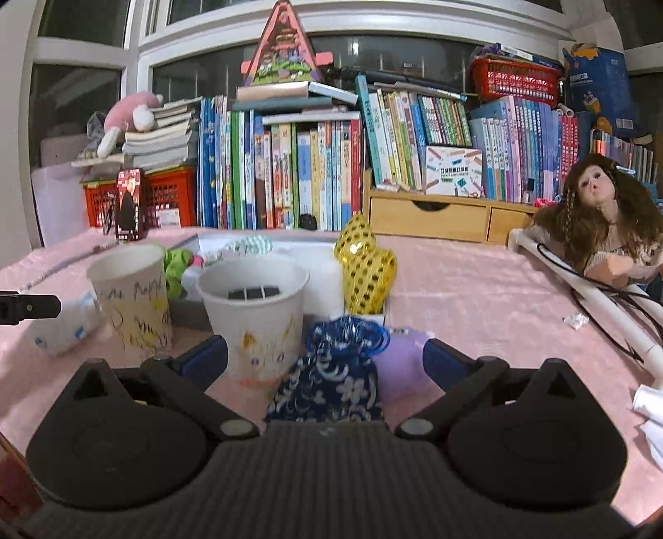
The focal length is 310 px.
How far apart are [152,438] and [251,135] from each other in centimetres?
63.5

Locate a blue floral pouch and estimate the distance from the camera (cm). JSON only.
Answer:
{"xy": [332, 377], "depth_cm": 18.6}

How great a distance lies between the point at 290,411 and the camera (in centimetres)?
17.6

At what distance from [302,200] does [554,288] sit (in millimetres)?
511

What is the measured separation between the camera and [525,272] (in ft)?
1.353

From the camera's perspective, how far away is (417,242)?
0.553 m

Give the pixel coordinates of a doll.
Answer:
(597,212)

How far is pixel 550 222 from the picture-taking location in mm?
391

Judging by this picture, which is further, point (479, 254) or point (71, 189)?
point (71, 189)

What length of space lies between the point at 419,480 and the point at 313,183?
0.630 m

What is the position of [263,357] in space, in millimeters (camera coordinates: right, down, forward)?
(-41, 58, 185)

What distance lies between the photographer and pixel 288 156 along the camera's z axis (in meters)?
0.611

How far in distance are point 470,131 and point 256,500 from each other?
2.260ft

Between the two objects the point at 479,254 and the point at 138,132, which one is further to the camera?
the point at 138,132

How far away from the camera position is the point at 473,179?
541mm

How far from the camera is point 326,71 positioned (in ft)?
1.942

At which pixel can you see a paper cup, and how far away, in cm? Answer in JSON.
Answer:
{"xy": [259, 315], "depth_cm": 17.0}

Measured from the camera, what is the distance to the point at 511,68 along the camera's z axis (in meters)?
0.473

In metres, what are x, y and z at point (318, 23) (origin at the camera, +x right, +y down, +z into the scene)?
(-0.026, -0.622, 0.619)
